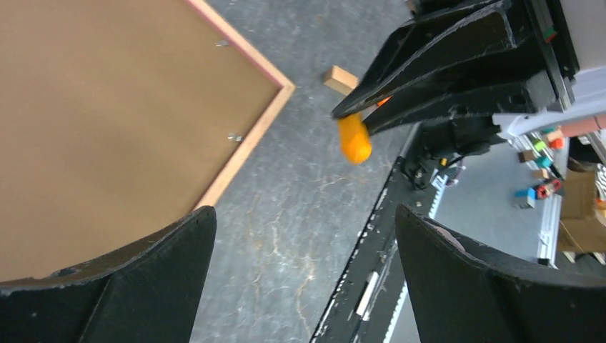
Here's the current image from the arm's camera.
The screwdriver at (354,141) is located 6 centimeters from the end effector's fingertips.
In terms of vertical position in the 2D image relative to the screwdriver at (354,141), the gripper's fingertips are further down.
